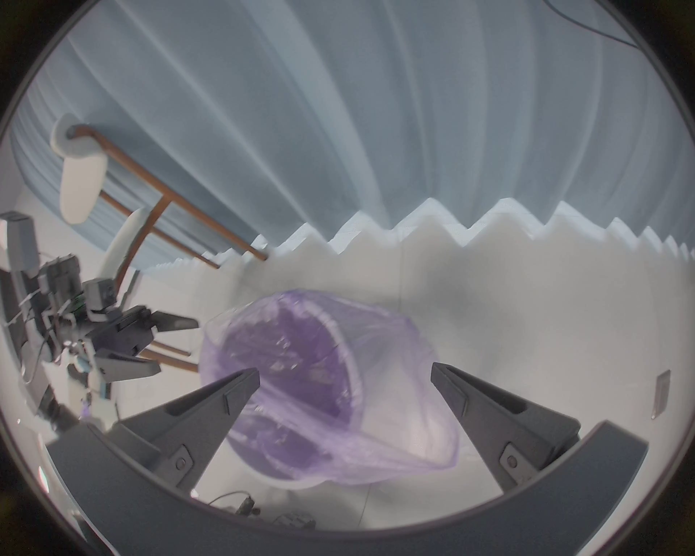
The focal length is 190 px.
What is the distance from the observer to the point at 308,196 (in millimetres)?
405

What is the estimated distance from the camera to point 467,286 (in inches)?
14.13

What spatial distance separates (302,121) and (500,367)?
0.603 metres

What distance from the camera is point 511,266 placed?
329mm

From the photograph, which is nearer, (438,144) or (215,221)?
(438,144)

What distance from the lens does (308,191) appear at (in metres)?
0.397

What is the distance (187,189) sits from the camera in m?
0.439

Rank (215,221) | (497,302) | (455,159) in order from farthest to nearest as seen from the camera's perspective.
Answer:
(215,221) → (497,302) → (455,159)

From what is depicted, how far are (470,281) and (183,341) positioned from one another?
1126 mm

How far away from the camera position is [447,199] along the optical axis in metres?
0.378

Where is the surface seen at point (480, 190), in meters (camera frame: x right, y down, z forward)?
(0.249, -0.162, 0.280)

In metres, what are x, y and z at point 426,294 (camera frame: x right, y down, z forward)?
(0.177, 0.034, 0.391)

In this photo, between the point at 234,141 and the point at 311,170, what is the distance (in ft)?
0.714

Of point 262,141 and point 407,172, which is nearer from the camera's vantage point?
point 262,141

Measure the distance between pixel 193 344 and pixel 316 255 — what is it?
686 mm

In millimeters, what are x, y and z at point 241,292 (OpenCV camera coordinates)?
(-386, 50, 646)

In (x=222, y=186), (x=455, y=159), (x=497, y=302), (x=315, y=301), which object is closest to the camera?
(x=315, y=301)

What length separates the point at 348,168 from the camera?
36.0cm

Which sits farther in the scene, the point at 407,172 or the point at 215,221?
the point at 215,221

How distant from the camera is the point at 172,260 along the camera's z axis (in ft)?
3.445

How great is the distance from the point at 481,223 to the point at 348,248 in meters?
0.362

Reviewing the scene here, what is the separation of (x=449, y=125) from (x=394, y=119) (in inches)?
3.65

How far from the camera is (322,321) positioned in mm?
201
